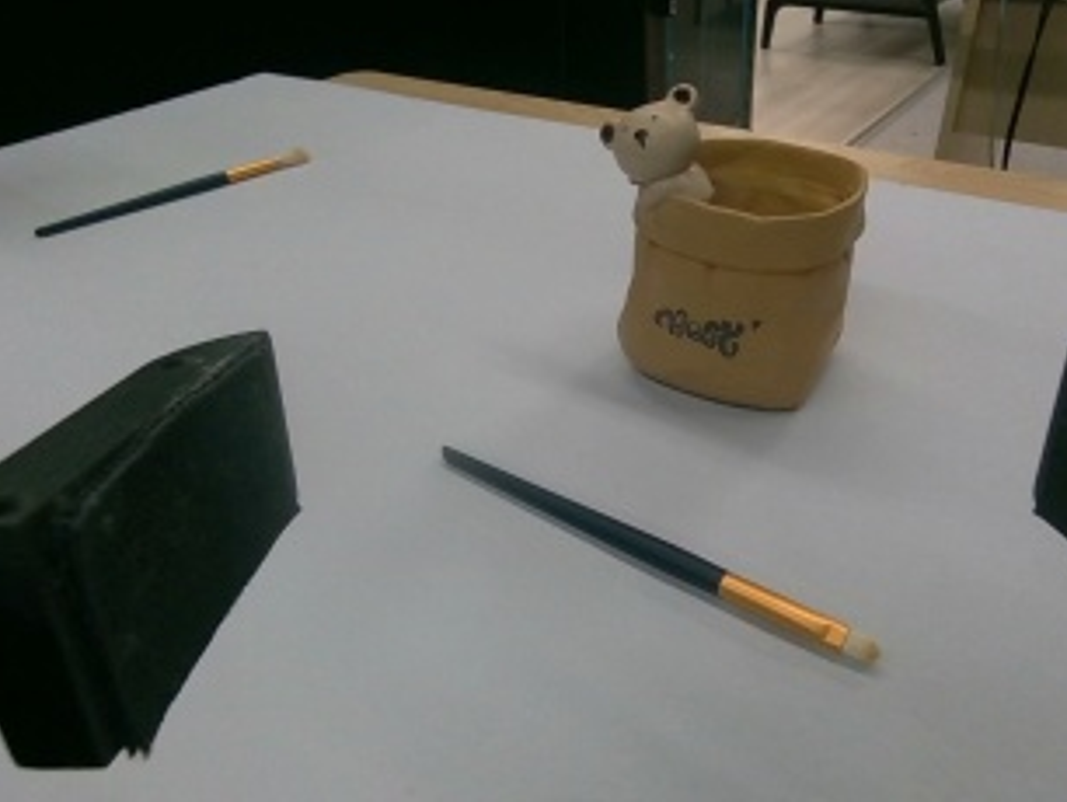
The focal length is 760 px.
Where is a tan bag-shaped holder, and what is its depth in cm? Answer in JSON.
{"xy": [740, 287], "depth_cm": 24.7}
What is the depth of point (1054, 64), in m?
1.32
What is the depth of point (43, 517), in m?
0.05
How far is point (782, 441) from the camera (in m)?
0.26
